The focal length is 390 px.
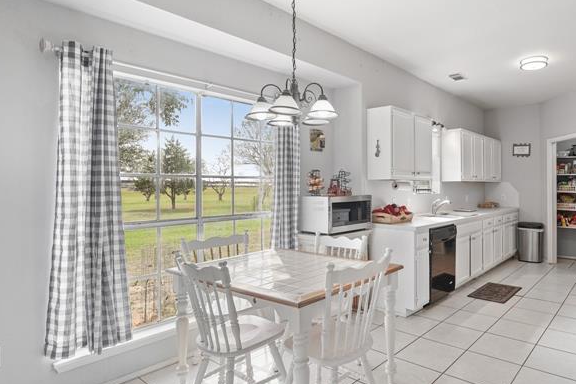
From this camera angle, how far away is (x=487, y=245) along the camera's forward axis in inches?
196

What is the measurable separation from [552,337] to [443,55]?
121 inches

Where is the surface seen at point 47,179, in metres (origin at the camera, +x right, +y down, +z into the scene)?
(-1.40, -0.09, 2.76)

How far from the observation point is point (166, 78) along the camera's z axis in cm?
322

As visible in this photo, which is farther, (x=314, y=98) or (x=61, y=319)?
(x=314, y=98)

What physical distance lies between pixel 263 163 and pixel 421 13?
6.58ft

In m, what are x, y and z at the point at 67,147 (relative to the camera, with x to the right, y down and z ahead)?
(-1.27, -0.28, 2.70)

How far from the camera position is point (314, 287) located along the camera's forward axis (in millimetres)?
2234

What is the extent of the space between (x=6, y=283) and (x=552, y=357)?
3.63 meters

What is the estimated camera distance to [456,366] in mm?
2684

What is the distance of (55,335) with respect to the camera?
271 centimetres

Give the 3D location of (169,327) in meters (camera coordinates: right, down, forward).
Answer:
(-0.83, 1.02, 3.28)

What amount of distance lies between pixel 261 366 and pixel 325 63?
2.68m

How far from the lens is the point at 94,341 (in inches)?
111

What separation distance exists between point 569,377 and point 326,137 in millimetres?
3126

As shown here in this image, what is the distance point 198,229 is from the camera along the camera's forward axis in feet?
11.4

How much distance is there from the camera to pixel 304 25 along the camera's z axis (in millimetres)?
3538

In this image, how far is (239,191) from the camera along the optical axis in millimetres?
3751

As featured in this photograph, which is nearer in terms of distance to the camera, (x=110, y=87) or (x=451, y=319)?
(x=110, y=87)

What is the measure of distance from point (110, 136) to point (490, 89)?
16.4ft
